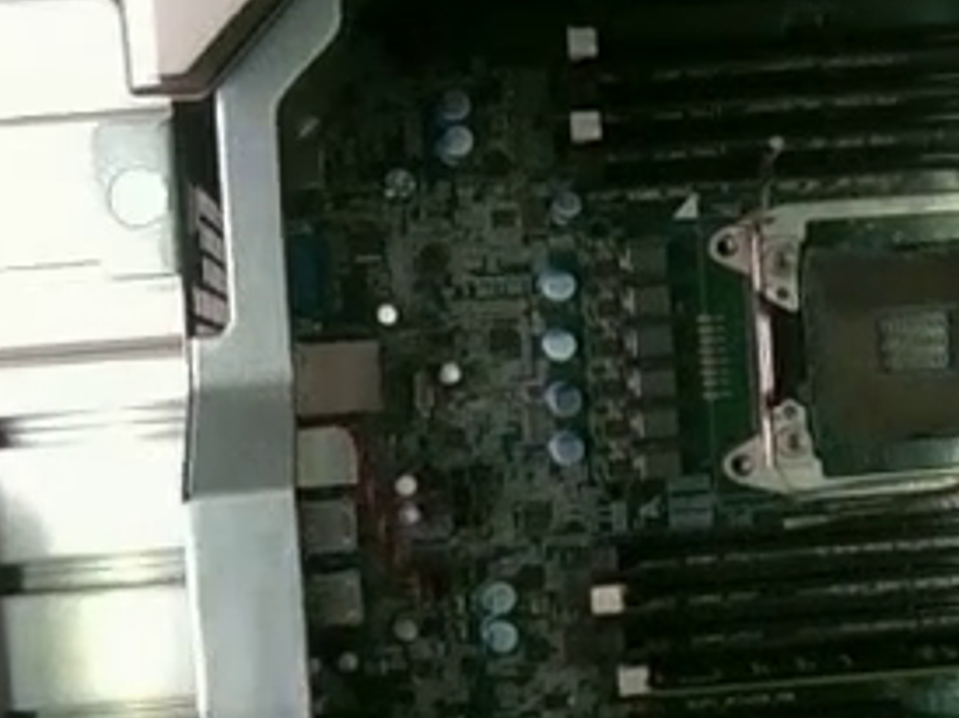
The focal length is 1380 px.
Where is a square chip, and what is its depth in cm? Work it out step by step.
Position in the image: (918, 327)
Edge pixels: (914, 242), (922, 438)
Size in pixels = sqrt((922 - 914)**2 + (438 - 242)**2) = 196 px
Physical size ~ 5.0 cm
Distance = focal length * physical size / size in pixels = 1380 * 5.0 / 196 = 35.2 cm
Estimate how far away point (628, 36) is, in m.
0.347
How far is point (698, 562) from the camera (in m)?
0.352
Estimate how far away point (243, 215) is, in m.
0.217
